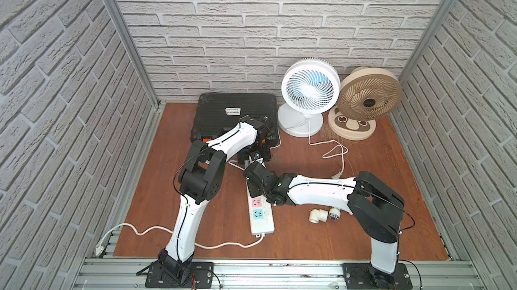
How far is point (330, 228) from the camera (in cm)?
85.2
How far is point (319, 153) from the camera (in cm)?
104.6
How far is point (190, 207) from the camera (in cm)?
60.0
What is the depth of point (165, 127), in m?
1.134
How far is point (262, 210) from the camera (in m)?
0.859
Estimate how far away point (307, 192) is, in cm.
59.2
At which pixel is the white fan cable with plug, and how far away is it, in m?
(338, 175), 0.937 m
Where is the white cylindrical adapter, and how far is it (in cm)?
(316, 215), 84.7 cm
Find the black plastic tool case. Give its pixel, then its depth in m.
(214, 113), 1.081 m
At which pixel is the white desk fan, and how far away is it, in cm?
(308, 91), 93.4 cm
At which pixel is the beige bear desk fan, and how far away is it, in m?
(367, 96), 0.923 m
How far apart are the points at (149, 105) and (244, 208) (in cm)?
72.6
